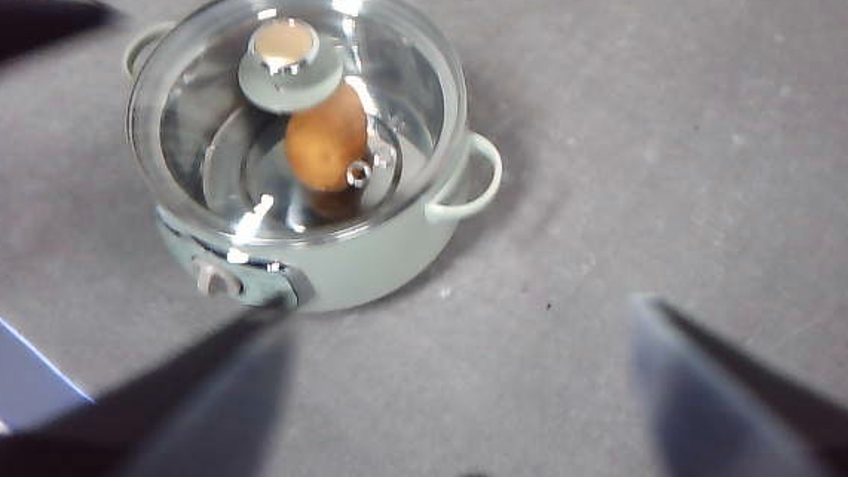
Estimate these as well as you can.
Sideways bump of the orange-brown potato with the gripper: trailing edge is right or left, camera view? Right.
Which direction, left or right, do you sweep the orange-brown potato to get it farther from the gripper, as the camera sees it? Left.
